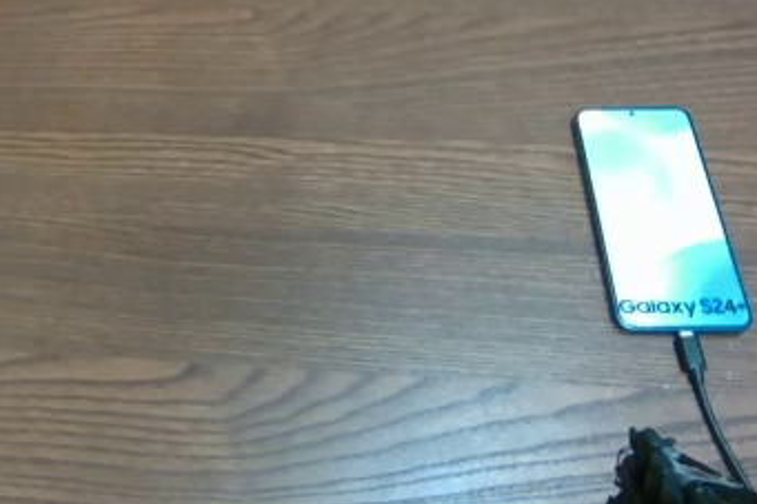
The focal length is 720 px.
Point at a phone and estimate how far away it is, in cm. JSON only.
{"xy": [664, 243], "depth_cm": 43.2}
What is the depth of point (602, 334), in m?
0.41
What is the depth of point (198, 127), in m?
0.50
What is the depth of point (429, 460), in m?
0.38
